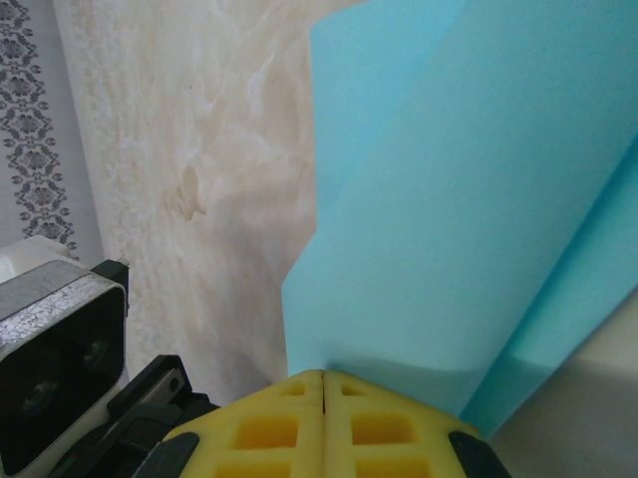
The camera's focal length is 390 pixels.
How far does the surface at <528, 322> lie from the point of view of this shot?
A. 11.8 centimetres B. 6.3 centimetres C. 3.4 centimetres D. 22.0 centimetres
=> B.
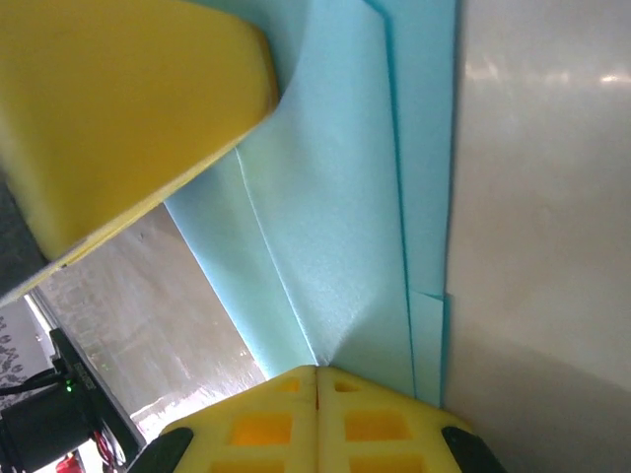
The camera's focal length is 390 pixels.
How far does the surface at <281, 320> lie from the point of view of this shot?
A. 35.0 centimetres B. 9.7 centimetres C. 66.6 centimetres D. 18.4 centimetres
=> B.
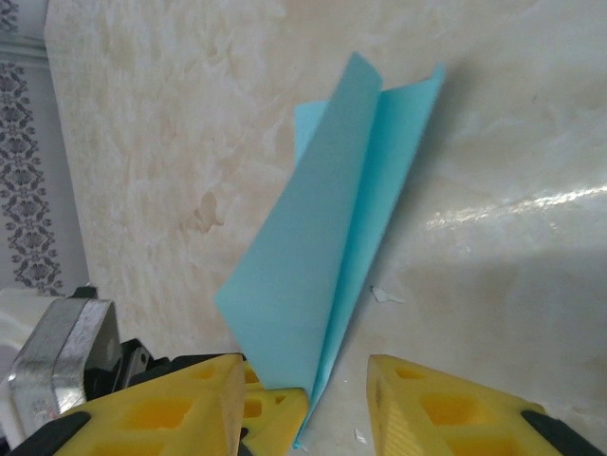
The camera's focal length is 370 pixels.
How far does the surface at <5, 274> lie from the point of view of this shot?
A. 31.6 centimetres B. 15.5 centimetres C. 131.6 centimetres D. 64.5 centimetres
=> D.
